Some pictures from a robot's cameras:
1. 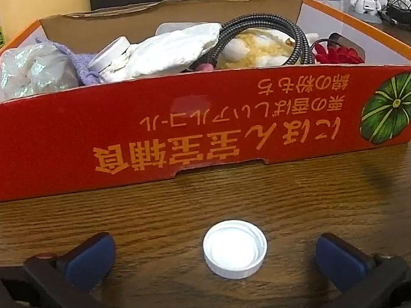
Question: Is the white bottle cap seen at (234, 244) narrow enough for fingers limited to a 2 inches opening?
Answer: Yep

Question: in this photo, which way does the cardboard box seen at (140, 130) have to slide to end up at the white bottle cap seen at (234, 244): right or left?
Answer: Right

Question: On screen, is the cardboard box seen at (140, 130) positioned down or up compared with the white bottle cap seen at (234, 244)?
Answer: Up

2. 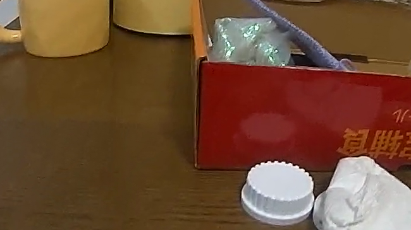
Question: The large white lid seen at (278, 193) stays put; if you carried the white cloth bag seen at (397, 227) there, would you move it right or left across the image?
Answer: Left

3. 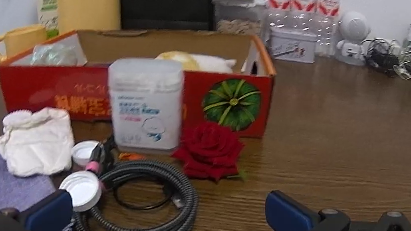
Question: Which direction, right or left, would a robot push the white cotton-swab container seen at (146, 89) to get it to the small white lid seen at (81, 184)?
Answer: Left

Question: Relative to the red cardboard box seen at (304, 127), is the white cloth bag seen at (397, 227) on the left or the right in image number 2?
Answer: Right

